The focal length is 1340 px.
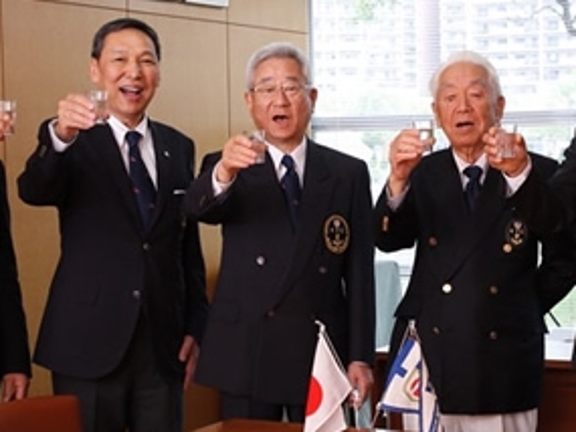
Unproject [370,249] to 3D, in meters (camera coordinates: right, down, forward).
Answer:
(0.25, 0.10, 4.04)

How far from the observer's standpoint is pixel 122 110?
4097mm

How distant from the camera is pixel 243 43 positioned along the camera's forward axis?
7530mm

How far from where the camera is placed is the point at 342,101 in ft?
27.7

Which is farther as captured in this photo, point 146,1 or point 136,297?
point 146,1

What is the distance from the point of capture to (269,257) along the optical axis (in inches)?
154

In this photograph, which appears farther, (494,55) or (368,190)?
(494,55)

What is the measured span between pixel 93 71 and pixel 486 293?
138cm

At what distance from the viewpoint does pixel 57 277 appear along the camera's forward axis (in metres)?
4.16

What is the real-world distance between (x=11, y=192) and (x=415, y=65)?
2996 mm

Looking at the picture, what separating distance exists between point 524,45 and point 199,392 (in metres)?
2.79

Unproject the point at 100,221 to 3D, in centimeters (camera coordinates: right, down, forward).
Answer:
(-56, 2, 409)

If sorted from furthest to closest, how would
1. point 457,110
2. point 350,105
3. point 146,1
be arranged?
point 350,105
point 146,1
point 457,110

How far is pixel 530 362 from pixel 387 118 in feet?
14.6

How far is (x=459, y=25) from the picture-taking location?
26.4 feet

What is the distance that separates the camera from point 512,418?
398 centimetres

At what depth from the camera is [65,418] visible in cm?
343

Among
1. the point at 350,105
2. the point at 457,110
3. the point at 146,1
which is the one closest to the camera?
the point at 457,110

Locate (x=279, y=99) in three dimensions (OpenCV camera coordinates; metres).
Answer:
(-0.02, -0.34, 3.91)

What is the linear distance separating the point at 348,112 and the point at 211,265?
1.70 metres

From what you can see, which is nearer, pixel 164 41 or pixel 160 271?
pixel 160 271

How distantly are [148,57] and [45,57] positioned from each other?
2303 mm

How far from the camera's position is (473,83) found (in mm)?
3845
